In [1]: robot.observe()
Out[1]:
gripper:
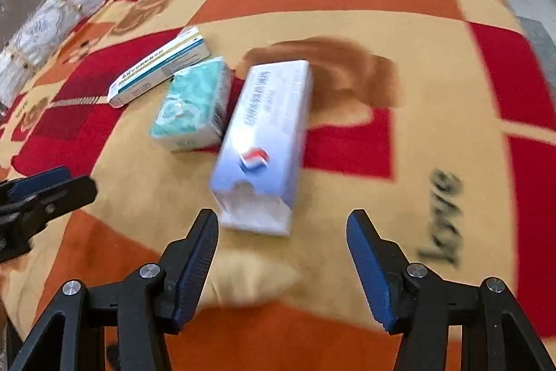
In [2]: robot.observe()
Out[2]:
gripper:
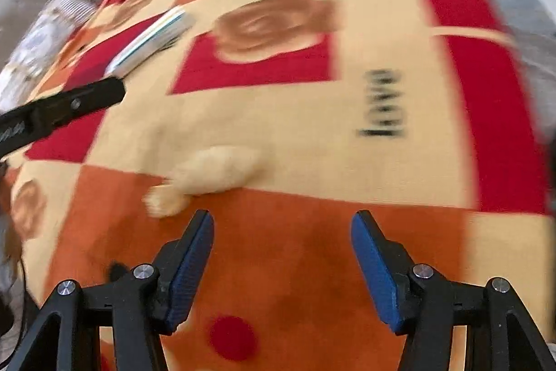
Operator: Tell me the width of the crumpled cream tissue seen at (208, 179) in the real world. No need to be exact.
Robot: 1 inch
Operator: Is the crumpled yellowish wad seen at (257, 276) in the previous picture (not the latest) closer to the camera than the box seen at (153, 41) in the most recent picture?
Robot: Yep
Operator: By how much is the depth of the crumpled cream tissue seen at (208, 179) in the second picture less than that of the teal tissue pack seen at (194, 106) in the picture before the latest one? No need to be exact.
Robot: 1 inch
